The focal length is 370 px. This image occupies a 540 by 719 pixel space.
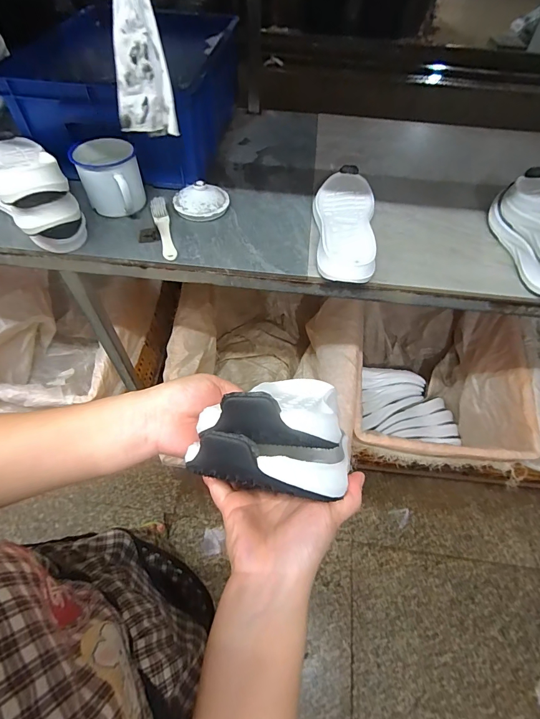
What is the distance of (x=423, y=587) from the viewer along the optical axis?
1.183 m

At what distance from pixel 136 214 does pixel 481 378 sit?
1051mm

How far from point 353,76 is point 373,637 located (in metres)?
2.049

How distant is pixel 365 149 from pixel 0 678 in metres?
1.015

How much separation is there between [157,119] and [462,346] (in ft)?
3.897

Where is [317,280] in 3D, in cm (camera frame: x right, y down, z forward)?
(7.8, -12.9, 60.0)

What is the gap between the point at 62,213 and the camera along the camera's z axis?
0.541 metres

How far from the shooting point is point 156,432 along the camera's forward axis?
0.971 feet

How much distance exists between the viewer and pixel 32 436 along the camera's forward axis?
29.1 cm

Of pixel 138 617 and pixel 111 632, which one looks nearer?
pixel 111 632

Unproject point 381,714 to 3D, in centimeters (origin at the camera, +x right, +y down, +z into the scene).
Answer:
(30.4, 97.1, 100.6)

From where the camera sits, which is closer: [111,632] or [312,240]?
[111,632]

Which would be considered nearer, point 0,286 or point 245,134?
point 245,134

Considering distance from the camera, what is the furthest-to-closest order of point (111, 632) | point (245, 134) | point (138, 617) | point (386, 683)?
point (386, 683), point (245, 134), point (138, 617), point (111, 632)

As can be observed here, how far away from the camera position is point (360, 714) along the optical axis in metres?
1.001

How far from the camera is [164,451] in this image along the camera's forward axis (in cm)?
29.9

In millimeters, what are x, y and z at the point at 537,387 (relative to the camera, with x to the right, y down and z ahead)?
(706, 73, 973)

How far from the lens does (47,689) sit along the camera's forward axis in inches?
6.70

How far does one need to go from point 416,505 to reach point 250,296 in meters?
0.951

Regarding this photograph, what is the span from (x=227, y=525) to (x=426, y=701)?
3.998 feet

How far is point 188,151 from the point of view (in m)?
0.678

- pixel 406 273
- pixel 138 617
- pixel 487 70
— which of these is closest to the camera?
pixel 138 617

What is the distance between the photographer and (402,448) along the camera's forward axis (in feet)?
3.035
